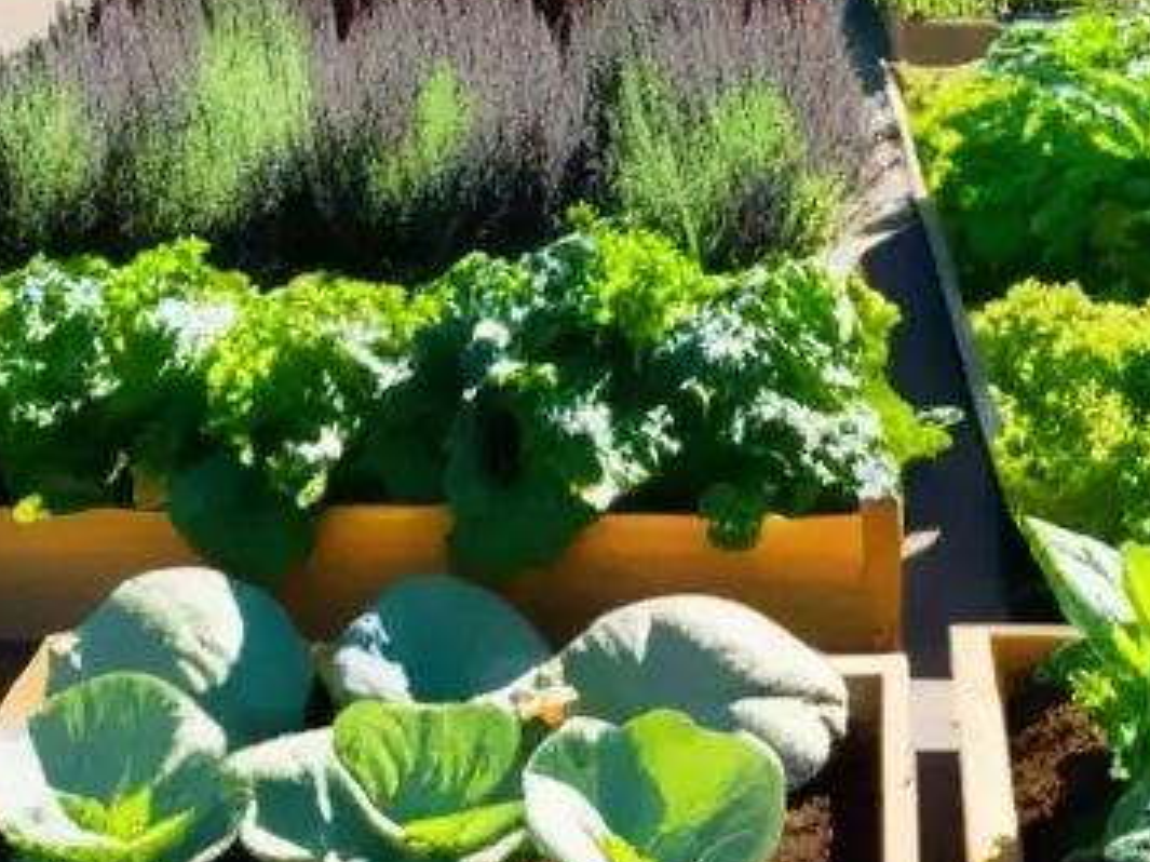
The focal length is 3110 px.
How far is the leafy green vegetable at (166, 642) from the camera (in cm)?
371.0
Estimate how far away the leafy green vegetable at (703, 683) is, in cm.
363.1
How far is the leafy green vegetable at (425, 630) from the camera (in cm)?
380.3
